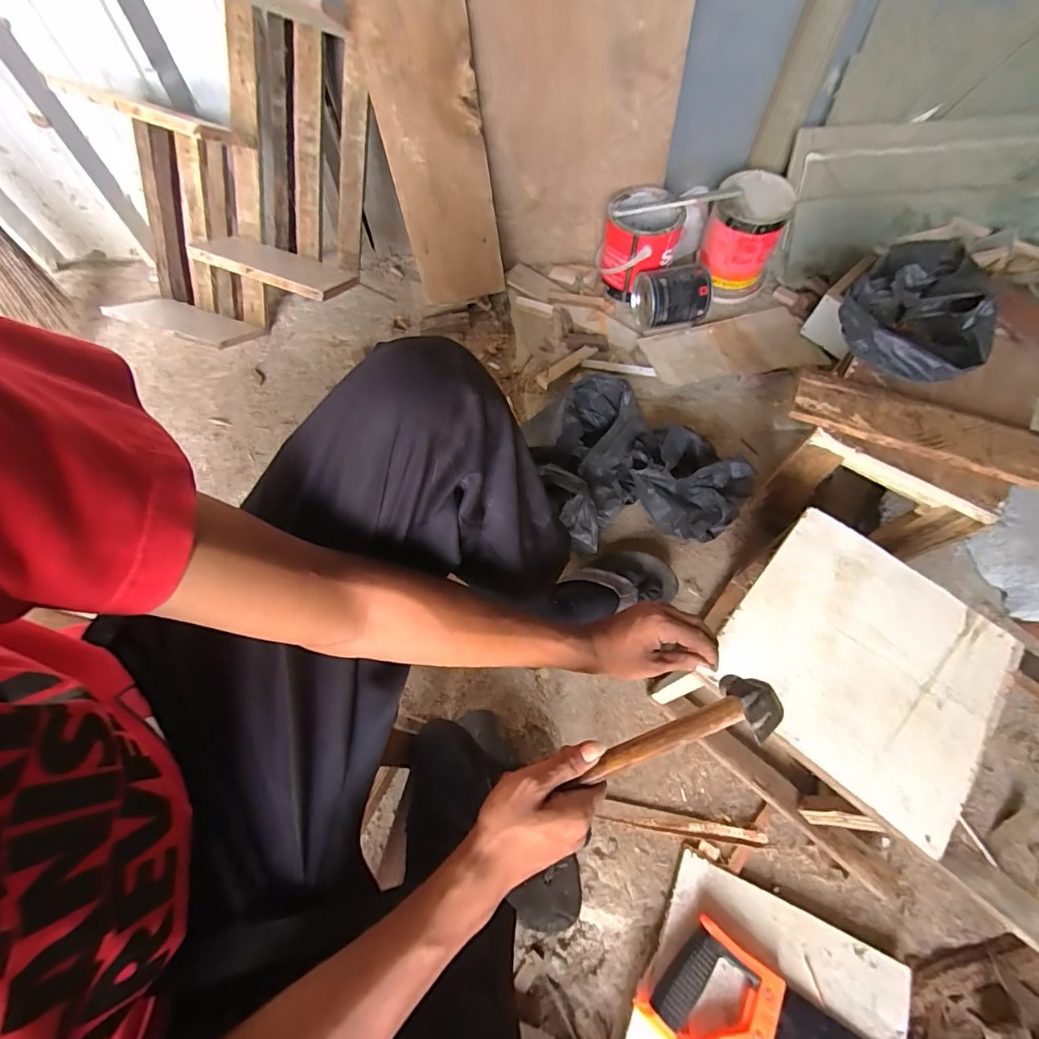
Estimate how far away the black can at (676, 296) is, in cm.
95.8
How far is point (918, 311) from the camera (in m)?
0.601
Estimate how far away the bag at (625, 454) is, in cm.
77.9
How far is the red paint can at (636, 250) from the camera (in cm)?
99.1
